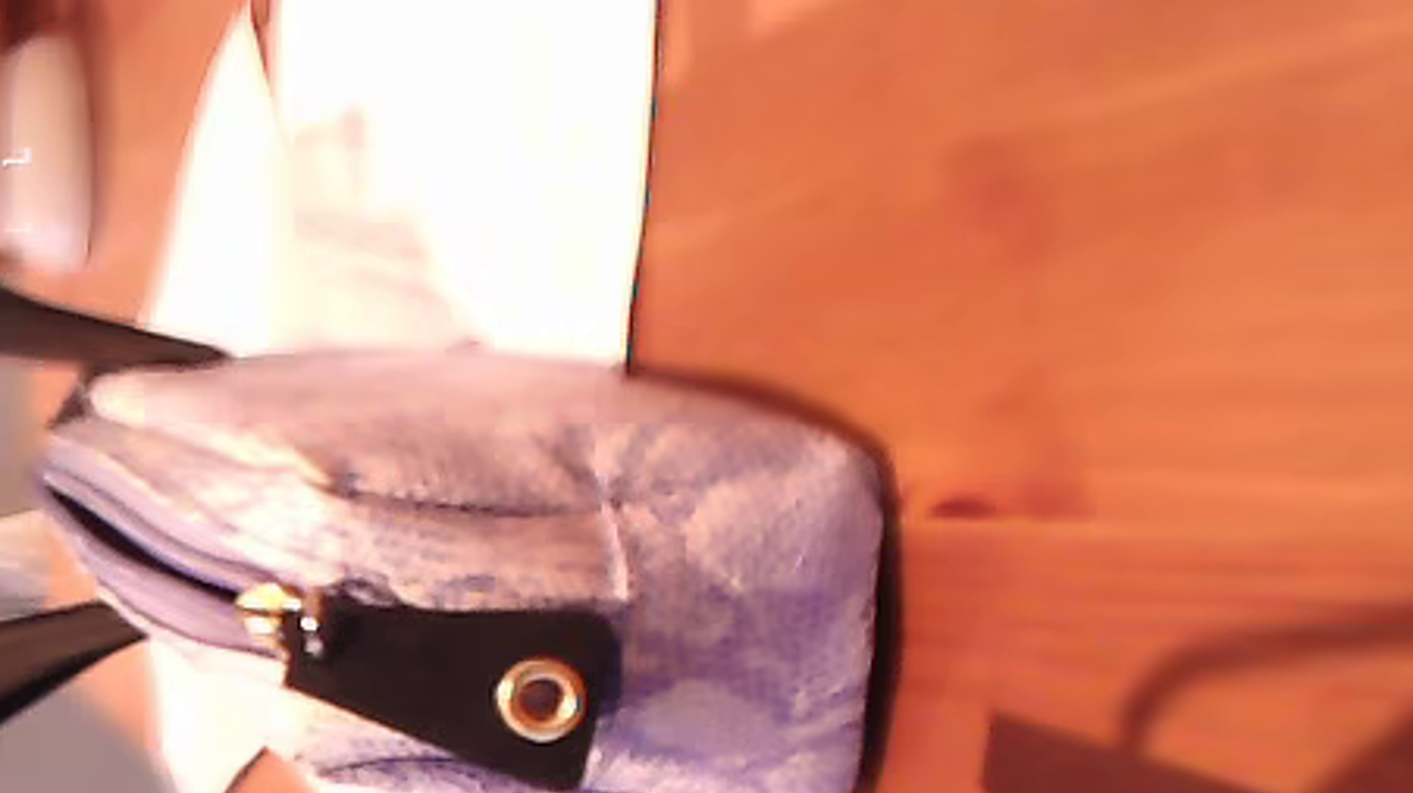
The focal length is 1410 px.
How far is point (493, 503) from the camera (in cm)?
17.4
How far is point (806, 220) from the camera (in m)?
0.207
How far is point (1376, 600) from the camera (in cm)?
13.3
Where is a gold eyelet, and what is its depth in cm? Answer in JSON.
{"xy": [515, 700], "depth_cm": 16.2}
